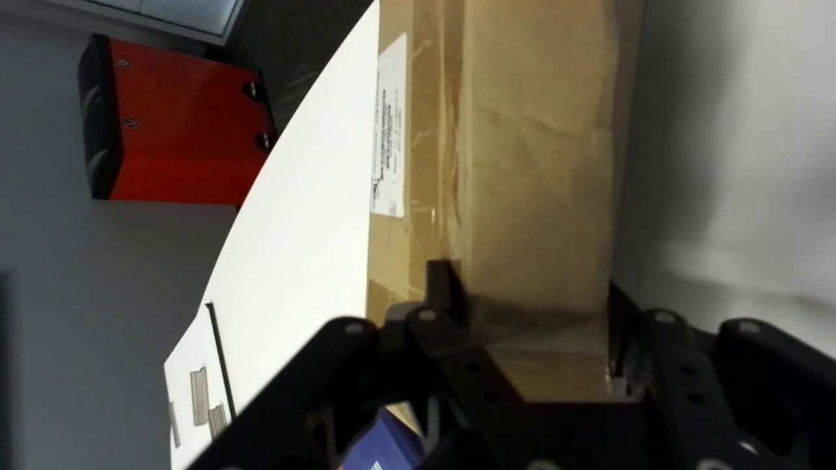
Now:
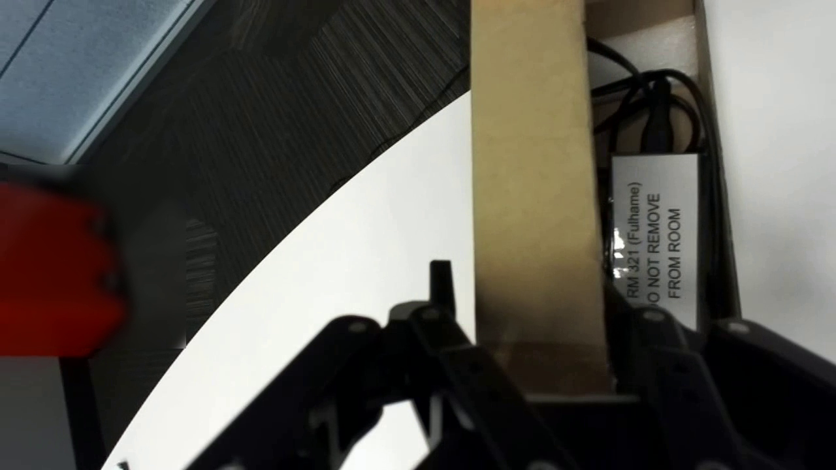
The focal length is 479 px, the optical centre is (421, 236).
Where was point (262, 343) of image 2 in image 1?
[289, 209]
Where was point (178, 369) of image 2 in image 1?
[237, 228]
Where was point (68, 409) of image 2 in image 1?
hidden
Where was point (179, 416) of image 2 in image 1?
[240, 270]
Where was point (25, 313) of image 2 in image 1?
[203, 168]
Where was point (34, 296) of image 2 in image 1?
[207, 153]
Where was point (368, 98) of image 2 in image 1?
out of view
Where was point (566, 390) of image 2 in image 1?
moved
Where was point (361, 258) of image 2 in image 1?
[361, 121]
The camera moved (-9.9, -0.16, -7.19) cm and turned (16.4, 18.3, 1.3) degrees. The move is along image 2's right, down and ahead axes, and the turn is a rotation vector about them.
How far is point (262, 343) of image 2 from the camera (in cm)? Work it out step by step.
Same point in image 1: (289, 209)
Lens distortion: small
Corrected for the turn = (289, 209) rotated by (-16.4, -18.3, -1.3) degrees = (94, 362)
Shift in x = 94 − 262 = -168 px
Pixels from centre = 94 − 421 = -327 px
Depth = (focal length × move right − pixels from centre × move ahead) / shift = (479 × (-9.9) − (-327) × (-7.19)) / (-168) = (-4742.1 − 2351.13) / (-168) = -7093.23 / (-168) = 42.2 cm
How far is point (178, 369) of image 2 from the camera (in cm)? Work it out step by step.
Same point in image 1: (237, 228)
Lens distortion: small
Corrected for the turn = (237, 228) rotated by (-16.4, -18.3, -1.3) degrees = (15, 391)
Shift in x = 15 − 178 = -163 px
Pixels from centre = 15 − 421 = -406 px
Depth = (focal length × move right − pixels from centre × move ahead) / shift = (479 × (-9.9) − (-406) × (-7.19)) / (-163) = (-4742.1 − 2919.14) / (-163) = -7661.24 / (-163) = 47.0 cm
